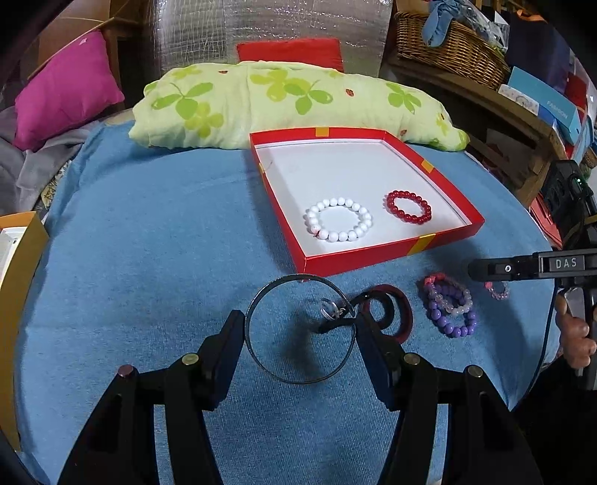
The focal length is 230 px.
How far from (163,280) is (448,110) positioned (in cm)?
123.8

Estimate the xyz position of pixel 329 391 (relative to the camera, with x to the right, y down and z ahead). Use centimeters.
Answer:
(2.1, 9.4, 13.8)

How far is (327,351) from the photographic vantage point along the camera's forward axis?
0.16 m

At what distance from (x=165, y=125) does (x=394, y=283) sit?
1.300 ft

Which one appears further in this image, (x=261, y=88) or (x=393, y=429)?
(x=261, y=88)

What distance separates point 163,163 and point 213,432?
1.260 feet

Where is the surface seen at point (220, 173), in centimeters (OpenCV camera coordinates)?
(-11.0, -11.6, 29.6)

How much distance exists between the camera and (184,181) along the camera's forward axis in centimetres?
28.2

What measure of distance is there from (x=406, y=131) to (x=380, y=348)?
0.48 m

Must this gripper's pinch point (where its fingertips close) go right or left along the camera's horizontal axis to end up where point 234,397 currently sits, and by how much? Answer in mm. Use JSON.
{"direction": "left", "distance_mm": 43}

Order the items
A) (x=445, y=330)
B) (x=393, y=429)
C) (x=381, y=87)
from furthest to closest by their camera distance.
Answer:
(x=381, y=87), (x=445, y=330), (x=393, y=429)

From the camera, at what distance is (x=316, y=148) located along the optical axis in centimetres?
34.4

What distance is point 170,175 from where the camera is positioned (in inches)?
11.51

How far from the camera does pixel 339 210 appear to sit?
0.811 ft

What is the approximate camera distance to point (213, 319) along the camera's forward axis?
0.16m

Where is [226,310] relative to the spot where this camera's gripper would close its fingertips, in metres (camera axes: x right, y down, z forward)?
(-0.056, 0.008, 0.040)

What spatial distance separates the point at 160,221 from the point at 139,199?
76mm

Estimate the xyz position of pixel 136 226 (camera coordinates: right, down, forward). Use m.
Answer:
(-0.194, -0.036, 0.222)

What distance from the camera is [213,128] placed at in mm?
316

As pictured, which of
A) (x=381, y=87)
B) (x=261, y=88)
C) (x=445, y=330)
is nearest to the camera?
(x=445, y=330)

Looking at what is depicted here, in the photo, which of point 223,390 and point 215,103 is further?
point 215,103

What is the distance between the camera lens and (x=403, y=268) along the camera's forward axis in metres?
0.21

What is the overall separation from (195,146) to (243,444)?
422 millimetres

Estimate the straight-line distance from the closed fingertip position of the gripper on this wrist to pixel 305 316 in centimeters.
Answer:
4.4

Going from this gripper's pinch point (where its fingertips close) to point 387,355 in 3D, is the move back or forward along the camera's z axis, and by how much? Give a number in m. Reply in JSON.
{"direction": "back", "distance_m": 0.050}

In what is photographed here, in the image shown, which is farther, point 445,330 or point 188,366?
point 445,330

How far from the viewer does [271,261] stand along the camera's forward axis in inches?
8.05
